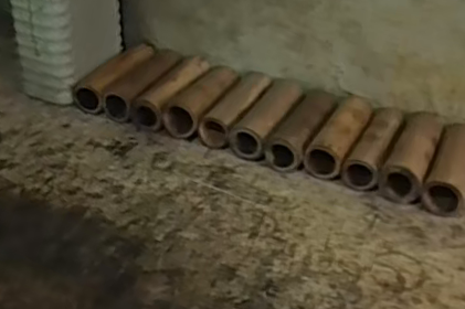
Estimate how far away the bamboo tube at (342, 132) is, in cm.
97.7
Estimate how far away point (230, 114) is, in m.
1.020
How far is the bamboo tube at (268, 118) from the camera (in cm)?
101.9
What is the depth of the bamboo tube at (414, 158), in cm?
93.7
